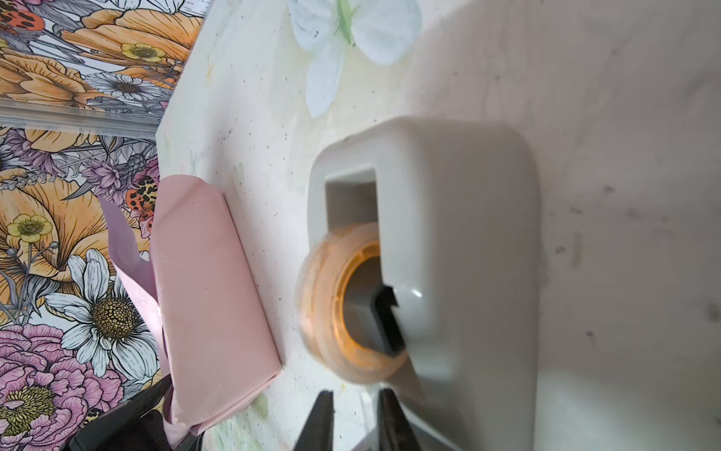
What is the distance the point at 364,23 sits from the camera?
142mm

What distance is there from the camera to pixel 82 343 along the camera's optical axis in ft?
2.21

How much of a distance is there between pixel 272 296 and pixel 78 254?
731 millimetres

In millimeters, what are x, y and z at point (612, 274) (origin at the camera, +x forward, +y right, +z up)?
(78, 67, -12)

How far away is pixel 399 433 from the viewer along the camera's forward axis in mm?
69

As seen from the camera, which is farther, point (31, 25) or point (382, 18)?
point (31, 25)

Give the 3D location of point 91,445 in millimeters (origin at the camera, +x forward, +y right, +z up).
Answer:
(236, -231, -176)

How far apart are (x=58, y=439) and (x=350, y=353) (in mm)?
1002

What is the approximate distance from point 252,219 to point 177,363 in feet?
0.41

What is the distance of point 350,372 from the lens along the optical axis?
0.08 m

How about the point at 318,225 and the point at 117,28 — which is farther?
the point at 117,28

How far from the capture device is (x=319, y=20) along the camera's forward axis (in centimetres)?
17.0

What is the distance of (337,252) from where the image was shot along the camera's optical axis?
0.08 metres

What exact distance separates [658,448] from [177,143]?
2.040 feet

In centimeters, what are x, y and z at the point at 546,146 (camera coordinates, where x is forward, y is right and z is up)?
(8.8, 5.5, 2.2)

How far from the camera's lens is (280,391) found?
25.3 centimetres

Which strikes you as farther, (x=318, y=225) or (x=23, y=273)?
(x=23, y=273)

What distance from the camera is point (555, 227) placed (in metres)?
0.09

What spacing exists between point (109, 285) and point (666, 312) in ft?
3.15

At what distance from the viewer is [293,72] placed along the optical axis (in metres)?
0.20

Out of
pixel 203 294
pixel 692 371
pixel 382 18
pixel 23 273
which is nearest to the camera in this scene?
pixel 692 371

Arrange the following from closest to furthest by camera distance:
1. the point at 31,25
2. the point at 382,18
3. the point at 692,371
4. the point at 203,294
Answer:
the point at 692,371 < the point at 382,18 < the point at 203,294 < the point at 31,25

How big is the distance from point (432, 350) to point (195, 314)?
220 millimetres
